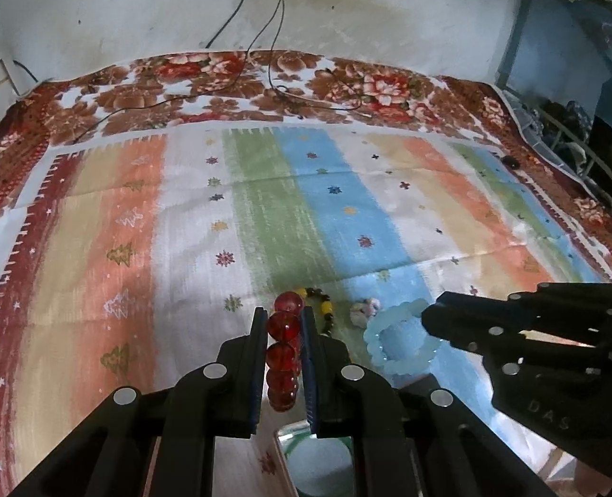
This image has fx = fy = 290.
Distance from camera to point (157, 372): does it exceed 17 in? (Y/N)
N
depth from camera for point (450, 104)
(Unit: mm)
approx. 927 mm
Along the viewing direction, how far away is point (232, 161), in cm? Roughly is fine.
approx. 49 cm
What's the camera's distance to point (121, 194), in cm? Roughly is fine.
approx. 39 cm
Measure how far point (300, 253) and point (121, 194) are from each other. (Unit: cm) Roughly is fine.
approx. 30 cm
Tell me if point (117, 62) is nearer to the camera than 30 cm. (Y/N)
N
